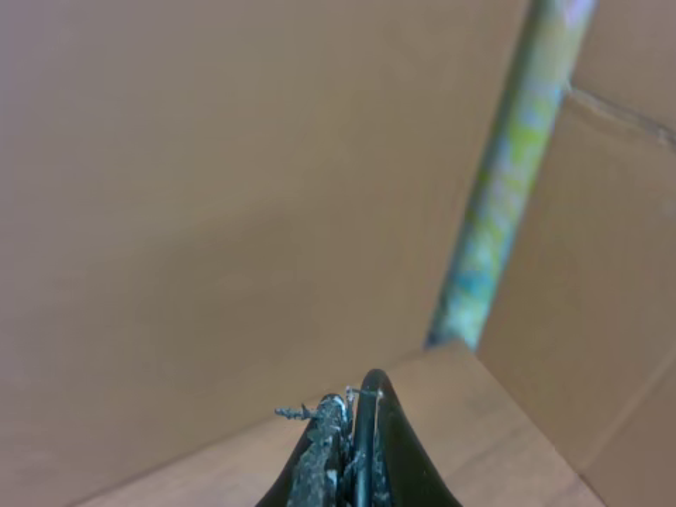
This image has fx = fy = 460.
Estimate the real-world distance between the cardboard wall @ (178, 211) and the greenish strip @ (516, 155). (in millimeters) 368
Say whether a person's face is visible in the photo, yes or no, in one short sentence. No, there is no face visible in the photo.
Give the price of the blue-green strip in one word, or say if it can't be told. Unknown
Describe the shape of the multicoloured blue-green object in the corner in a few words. Long, narrow and straight
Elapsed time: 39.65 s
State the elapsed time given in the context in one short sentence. The elapsed time is 39.65 s.
